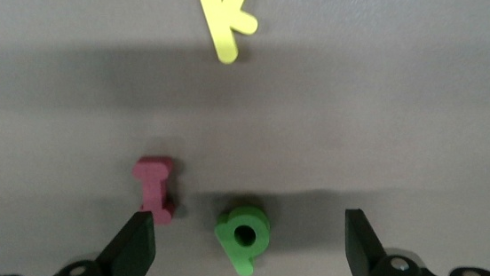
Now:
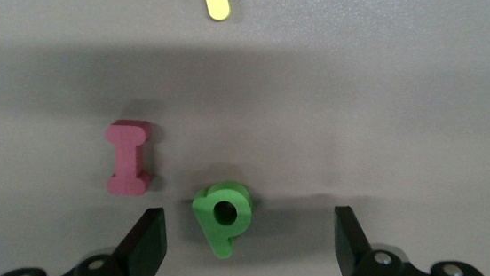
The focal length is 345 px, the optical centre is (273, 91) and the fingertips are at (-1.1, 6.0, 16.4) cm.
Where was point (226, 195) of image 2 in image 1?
[244, 219]
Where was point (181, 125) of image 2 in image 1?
[200, 156]
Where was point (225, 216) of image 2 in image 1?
[245, 237]
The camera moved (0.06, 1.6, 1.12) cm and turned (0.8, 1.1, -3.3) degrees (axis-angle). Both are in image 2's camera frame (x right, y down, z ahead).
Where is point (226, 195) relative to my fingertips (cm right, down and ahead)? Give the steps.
In image 1: (244, 219)
Lens distortion: small
Corrected for the turn = (244, 219) rotated by (-0.8, -1.1, 3.3) degrees = (230, 223)
Shift in y = 223 - 195 = 28 px
Pixels from centre = 223 - 91 = 132 px
Depth = (focal length × move down - pixels from centre × move ahead) / shift = (345 × 1.6 - 132 × 1.12) / 28 = (552 - 147.84) / 28 = 404.16 / 28 = 14.4 cm
Right of the camera = (x - centre x) × depth / focal length = (226 - 273) × 14.4 / 345 = -2.0 cm
Down from the camera = (y - centre y) × depth / focal length = (195 - 91) × 14.4 / 345 = 4.3 cm
Offset = (right, down, depth) - fingertips = (-2.0, 4.3, 14.4) - (-1.1, 6.0, 16.4) = (-0.9, -1.7, -2.0) cm
Between the fingers? no
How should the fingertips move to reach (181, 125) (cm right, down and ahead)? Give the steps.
In image 1: (200, 156)
Lens distortion: small
Corrected for the turn = (200, 156) rotated by (-0.8, -1.1, 3.3) degrees = (189, 157)
Shift in y = 157 - 125 = 32 px
Pixels from centre = 157 - 91 = 66 px
Depth = (focal length × move down - pixels from centre × move ahead) / shift = (345 × 1.6 - 66 × 1.12) / 32 = (552 - 73.92) / 32 = 478.08 / 32 = 14.9 cm
Right of the camera = (x - centre x) × depth / focal length = (181 - 273) × 14.9 / 345 = -4.0 cm
Down from the camera = (y - centre y) × depth / focal length = (125 - 91) × 14.9 / 345 = 1.5 cm
Offset = (right, down, depth) - fingertips = (-4.0, 1.5, 14.9) - (-1.1, 6.0, 16.4) = (-2.9, -4.5, -1.5) cm
Between the fingers? no
